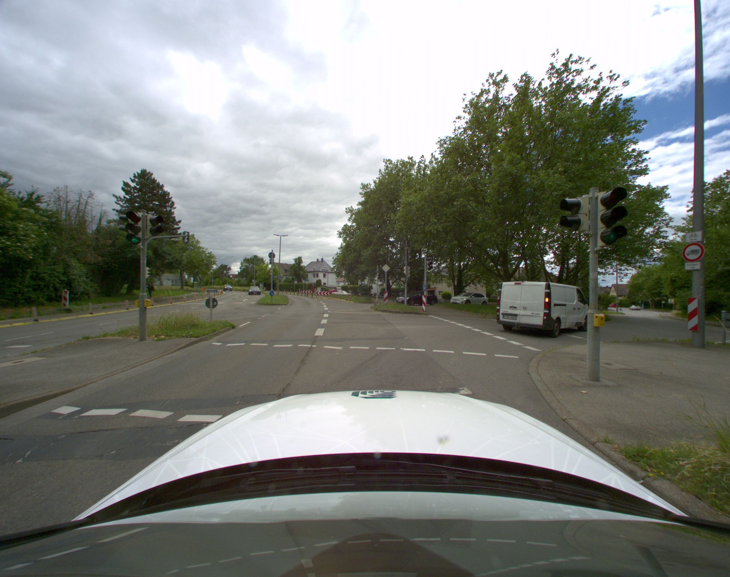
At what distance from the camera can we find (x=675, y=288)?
39.9 meters

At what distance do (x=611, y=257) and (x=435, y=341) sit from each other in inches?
1352

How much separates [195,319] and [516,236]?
18.7 metres

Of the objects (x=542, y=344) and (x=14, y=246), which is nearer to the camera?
(x=542, y=344)

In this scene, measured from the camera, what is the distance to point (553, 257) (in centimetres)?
3719

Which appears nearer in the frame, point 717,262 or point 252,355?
point 252,355

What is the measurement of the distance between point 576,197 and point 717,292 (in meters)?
38.1

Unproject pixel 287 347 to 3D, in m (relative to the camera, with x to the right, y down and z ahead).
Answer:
(-2.13, 1.54, 6.99)

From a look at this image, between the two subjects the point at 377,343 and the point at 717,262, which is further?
the point at 717,262

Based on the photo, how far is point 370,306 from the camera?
2338 cm

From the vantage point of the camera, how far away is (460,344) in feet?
24.0

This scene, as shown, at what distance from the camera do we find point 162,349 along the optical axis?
670 cm

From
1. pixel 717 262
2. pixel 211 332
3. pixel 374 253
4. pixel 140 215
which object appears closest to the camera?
pixel 140 215

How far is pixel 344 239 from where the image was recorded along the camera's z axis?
48.4 m

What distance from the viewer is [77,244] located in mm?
21912

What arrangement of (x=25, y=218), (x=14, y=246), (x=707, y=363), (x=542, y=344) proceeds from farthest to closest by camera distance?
(x=25, y=218) > (x=14, y=246) > (x=542, y=344) > (x=707, y=363)

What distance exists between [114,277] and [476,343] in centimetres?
3575

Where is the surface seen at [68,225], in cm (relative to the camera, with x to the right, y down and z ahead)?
(-2192, -437, 1982)

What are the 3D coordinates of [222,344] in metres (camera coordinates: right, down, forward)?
(-4.14, 1.61, 7.68)

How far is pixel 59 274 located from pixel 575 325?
102 ft

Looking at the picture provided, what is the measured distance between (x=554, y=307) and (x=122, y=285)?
3876cm

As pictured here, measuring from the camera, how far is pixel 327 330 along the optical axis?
32.5 feet

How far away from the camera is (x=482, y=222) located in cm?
1558
